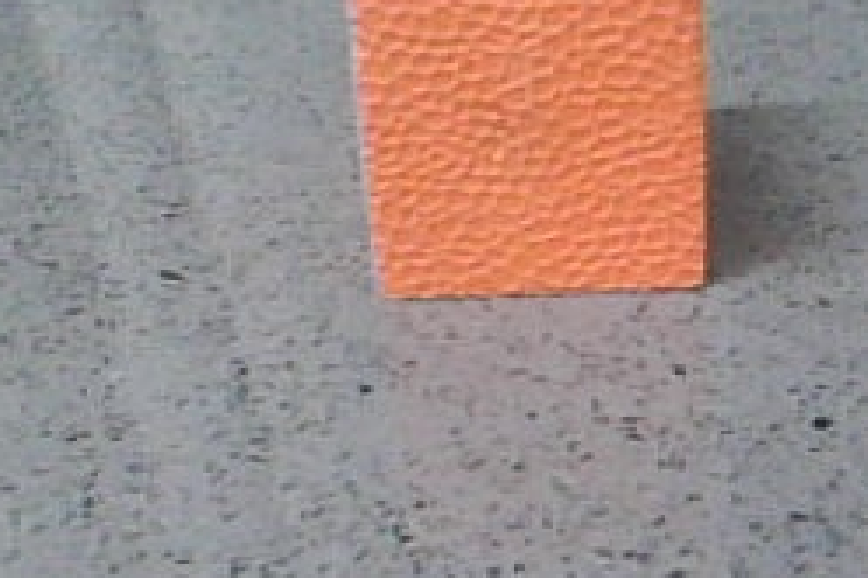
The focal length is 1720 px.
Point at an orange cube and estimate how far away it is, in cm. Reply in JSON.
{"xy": [530, 120], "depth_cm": 29.3}
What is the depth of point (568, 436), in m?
0.271
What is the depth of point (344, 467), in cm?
26.8
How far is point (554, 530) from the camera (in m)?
0.251
